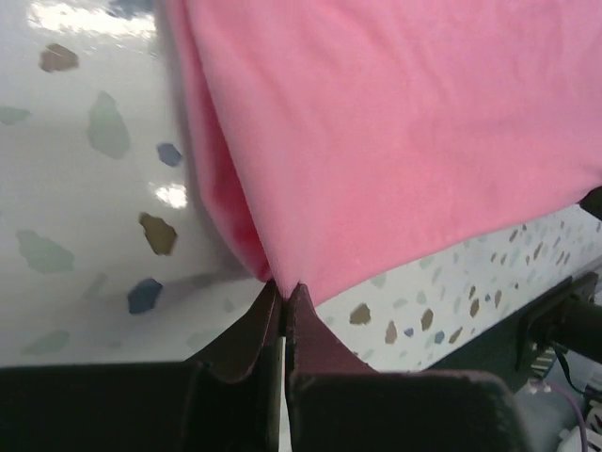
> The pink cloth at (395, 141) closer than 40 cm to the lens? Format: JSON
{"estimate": true}
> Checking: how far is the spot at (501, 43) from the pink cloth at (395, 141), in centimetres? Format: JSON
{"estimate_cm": 9.6}
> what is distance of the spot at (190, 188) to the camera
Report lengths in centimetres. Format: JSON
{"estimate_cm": 14.3}
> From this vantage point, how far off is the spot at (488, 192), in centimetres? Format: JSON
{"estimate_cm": 21.7}
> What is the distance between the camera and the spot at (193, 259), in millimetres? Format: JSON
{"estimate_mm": 153}
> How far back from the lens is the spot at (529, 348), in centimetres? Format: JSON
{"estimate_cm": 40.5}
